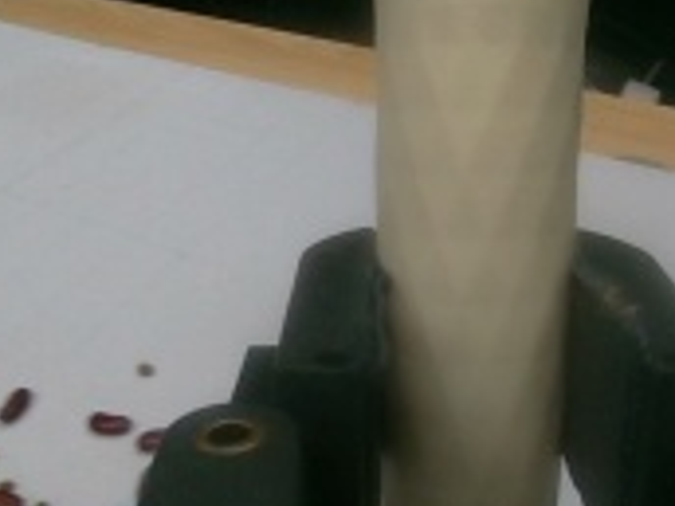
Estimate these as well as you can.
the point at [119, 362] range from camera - 33.0 centimetres.
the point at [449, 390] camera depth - 9.0 centimetres.
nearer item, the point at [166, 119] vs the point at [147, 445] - The point at [147, 445].
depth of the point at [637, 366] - 7.5 centimetres.
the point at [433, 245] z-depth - 8.9 centimetres.
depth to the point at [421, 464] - 9.3 centimetres.
